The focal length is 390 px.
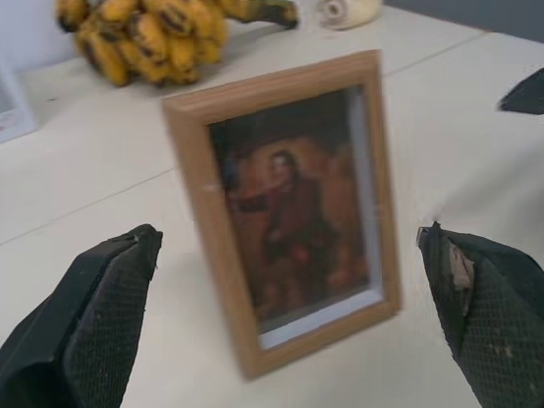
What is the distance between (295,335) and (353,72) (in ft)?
0.496

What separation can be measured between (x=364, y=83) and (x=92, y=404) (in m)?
0.177

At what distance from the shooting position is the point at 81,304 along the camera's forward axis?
0.208ft

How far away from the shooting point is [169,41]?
473 mm

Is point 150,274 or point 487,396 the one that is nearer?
point 487,396

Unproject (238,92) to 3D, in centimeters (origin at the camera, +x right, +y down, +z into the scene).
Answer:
(-1.5, -4.9, 17.1)

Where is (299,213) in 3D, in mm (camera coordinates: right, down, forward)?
(14, 5, 212)

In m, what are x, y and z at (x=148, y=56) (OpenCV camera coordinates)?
(-0.149, -0.178, 0.463)

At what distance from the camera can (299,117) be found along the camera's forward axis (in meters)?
0.191

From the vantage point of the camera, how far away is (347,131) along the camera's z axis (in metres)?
0.205

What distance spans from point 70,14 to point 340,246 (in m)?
0.500

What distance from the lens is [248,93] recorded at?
6.81 inches

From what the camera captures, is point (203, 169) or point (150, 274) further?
point (203, 169)

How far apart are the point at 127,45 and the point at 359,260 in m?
0.421

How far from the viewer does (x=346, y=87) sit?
19.2 centimetres

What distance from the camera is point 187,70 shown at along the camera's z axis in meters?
0.503

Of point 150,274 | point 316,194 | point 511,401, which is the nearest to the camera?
point 511,401

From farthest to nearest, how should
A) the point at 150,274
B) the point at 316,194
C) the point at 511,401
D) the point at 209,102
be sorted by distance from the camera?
1. the point at 316,194
2. the point at 209,102
3. the point at 150,274
4. the point at 511,401

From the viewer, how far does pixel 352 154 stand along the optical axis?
0.212m

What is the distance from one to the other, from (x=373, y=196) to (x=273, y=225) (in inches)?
2.32

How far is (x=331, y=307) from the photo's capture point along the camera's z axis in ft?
0.790

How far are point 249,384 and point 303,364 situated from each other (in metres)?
0.035

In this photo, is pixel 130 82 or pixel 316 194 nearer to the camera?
pixel 316 194
